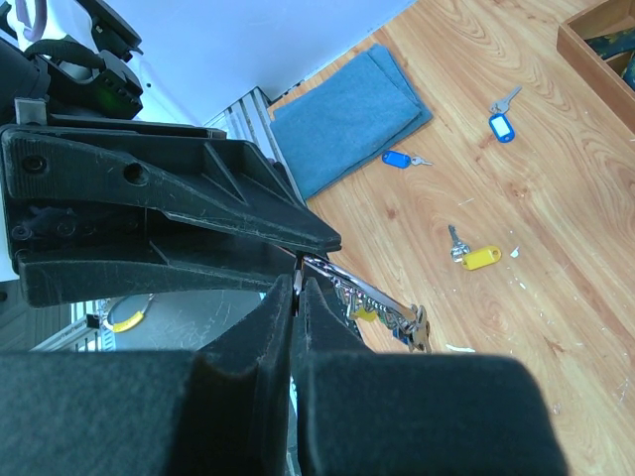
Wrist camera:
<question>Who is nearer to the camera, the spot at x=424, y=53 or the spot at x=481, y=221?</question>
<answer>The spot at x=481, y=221</answer>
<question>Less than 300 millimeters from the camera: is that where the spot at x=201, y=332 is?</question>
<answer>Nope</answer>
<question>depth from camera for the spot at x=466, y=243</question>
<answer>~509 millimeters</answer>
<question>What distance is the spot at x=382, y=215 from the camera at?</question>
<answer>~579 millimeters</answer>
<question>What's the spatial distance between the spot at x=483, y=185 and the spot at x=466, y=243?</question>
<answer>~85 millimeters</answer>
